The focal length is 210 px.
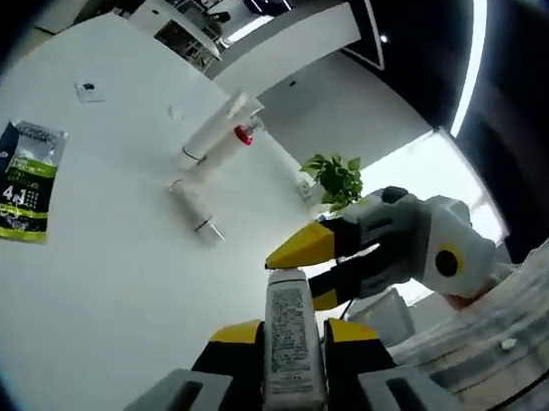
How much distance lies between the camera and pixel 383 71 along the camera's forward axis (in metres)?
2.547

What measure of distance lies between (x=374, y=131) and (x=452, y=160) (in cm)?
115.0

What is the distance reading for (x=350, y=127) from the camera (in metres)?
2.646

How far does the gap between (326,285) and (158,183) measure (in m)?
0.284

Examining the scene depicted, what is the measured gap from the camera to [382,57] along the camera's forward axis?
7.342ft

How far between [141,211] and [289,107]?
3.325 metres

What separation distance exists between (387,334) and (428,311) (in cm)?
129.9

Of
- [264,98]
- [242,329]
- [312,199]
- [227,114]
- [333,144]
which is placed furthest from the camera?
[264,98]

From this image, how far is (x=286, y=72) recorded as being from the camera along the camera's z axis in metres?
2.458

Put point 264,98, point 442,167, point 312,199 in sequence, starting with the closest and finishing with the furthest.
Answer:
point 312,199, point 442,167, point 264,98

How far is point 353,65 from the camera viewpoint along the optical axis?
281.6cm

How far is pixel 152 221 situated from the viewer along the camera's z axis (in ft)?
0.825

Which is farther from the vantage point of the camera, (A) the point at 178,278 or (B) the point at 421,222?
(A) the point at 178,278

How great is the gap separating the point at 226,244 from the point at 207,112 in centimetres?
48.1

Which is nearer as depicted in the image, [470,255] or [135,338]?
[470,255]

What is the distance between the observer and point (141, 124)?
0.322 metres

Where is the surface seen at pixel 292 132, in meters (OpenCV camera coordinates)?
(0.254, -1.094, 3.027)

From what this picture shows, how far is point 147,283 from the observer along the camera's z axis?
195 mm

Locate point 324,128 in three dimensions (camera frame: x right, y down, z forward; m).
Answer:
(0.689, -1.105, 2.811)

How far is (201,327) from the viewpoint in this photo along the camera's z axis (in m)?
0.217

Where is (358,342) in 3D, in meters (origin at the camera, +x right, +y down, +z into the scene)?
(0.035, 0.058, 0.070)

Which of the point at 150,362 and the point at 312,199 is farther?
the point at 312,199

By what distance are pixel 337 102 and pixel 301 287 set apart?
3.266 meters
